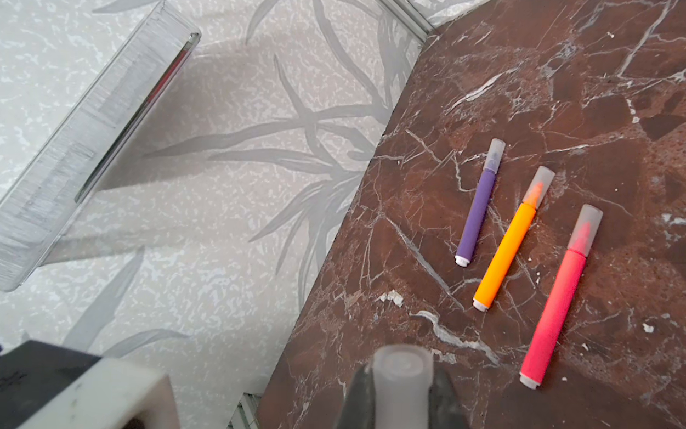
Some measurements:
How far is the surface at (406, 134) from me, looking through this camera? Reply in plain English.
Measured from the camera, the surface at (406, 134) is 0.593 meters away.
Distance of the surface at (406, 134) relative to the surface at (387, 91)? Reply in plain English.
The distance separating the surface at (387, 91) and the surface at (406, 134) is roughly 0.184 meters.
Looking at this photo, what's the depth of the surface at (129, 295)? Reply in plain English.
Measured from the camera, the surface at (129, 295) is 0.607 meters away.
